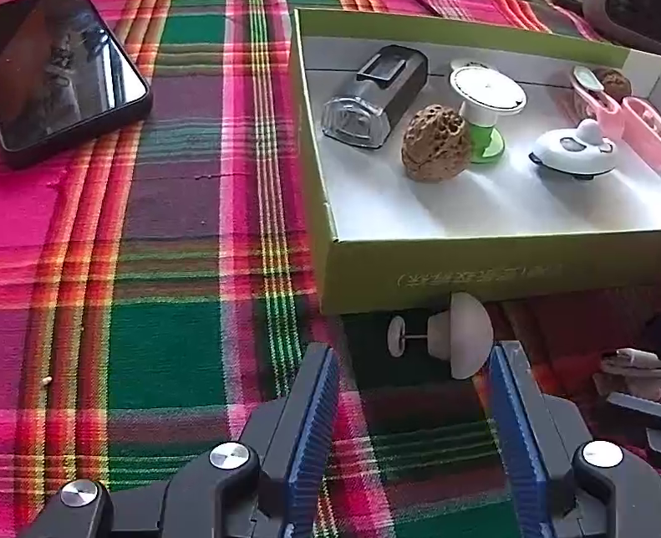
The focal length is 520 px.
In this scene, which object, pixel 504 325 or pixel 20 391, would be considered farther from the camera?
pixel 504 325

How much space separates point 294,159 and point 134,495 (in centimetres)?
15.6

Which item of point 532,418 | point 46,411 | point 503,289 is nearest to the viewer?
point 532,418

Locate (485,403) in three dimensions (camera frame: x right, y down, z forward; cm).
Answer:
(4.8, 4.3, 15.3)

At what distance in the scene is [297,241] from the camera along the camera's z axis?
7.26 inches

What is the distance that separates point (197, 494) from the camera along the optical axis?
0.075 metres

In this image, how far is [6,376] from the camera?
5.50 inches

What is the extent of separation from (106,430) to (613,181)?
24.2 centimetres

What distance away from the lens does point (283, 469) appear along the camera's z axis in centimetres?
8.2

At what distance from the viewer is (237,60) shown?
9.92 inches

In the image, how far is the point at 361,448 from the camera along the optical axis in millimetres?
142

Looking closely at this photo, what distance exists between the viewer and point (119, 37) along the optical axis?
255 millimetres

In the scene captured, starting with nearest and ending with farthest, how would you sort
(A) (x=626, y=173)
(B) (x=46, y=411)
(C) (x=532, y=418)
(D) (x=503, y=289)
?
(C) (x=532, y=418)
(B) (x=46, y=411)
(D) (x=503, y=289)
(A) (x=626, y=173)

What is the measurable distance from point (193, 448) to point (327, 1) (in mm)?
282

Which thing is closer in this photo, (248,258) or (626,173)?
(248,258)

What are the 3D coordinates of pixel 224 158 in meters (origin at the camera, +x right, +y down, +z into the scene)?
(-0.045, -0.044, 0.206)

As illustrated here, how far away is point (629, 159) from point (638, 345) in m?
0.121

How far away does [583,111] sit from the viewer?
24.3 cm

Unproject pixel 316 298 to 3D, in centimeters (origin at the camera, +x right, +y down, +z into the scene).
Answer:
(-0.5, 1.0, 17.1)

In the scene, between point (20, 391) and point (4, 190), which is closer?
point (20, 391)

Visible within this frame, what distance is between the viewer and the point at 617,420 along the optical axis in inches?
5.45

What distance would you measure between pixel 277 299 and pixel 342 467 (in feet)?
0.193

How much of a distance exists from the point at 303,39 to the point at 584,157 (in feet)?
0.468
